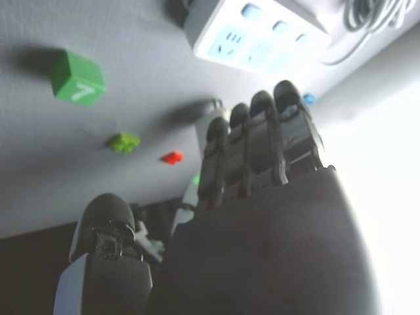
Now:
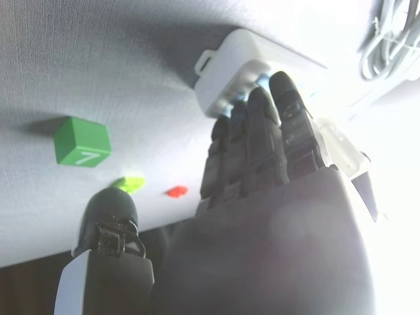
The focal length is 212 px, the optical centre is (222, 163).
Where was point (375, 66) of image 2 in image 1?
[359, 14]
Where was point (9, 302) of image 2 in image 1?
[13, 271]
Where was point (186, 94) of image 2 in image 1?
[176, 34]
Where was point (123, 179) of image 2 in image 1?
[118, 135]
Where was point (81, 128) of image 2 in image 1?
[76, 61]
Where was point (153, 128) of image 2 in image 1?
[146, 73]
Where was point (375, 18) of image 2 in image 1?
out of view
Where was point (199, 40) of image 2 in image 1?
out of view
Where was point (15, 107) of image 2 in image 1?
[13, 35]
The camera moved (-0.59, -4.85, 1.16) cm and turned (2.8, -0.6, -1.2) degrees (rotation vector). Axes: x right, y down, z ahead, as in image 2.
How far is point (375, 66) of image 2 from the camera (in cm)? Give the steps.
Same point in image 1: (359, 14)
Lens distortion: small
Without the rotation = (359, 14) rotated by (-2.8, 0.6, 1.2) degrees = (361, 31)
Shift in y = 31 - 66 = -35 px
Pixels from centre = 31 - 163 = -132 px
Depth = (focal length × move down - pixels from centre × move ahead) / shift = (212 × (-4.85) - (-132) × 1.16) / (-35) = (-1028.2 - (-153.12)) / (-35) = -875.08 / (-35) = 25.0 cm
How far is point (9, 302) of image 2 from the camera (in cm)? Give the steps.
Same point in image 1: (13, 271)
Lens distortion: too large to triangulate
Estimated depth ≈ 45.6 cm
